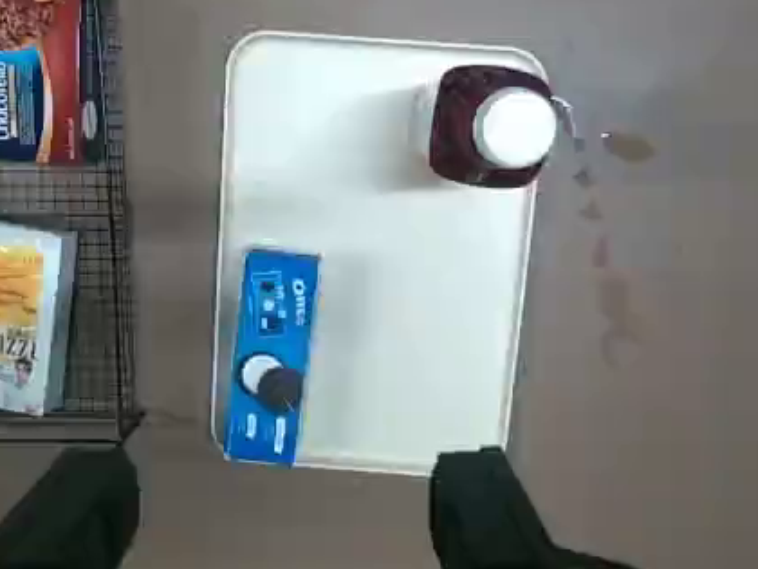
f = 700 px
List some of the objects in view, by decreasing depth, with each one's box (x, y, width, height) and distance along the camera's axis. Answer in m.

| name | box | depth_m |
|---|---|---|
| white tray | [211, 33, 334, 442] | 0.628 |
| blue Oreo box | [224, 249, 95, 217] | 0.565 |
| dark red bottle | [415, 65, 143, 123] | 0.354 |

